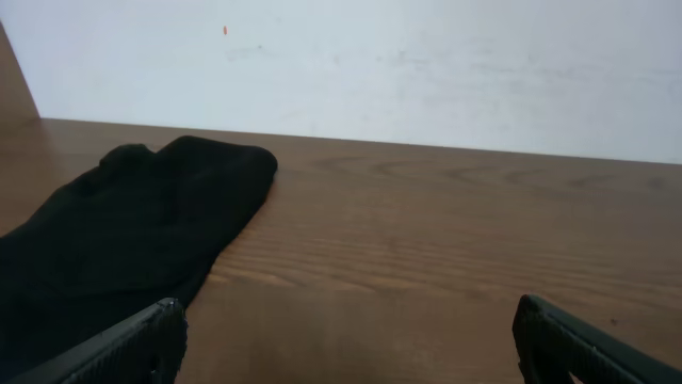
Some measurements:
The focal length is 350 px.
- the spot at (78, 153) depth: 51 centimetres
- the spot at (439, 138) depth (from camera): 61 centimetres
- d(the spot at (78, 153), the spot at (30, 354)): 39 centimetres
